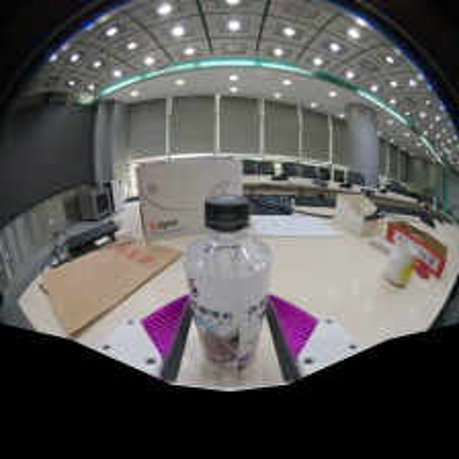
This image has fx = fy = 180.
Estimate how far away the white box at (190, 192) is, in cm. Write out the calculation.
True span ~ 22.2 cm
Edges: (188, 157), (194, 233)
Span in pixels = sqrt((194 - 188)**2 + (233 - 157)**2) = 76 px
Distance from the camera = focal length * true span / span in pixels = 180 * 22.2 / 76 = 52.6 cm
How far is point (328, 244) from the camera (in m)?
0.47
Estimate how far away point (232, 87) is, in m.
3.49
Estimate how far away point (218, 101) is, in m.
4.22
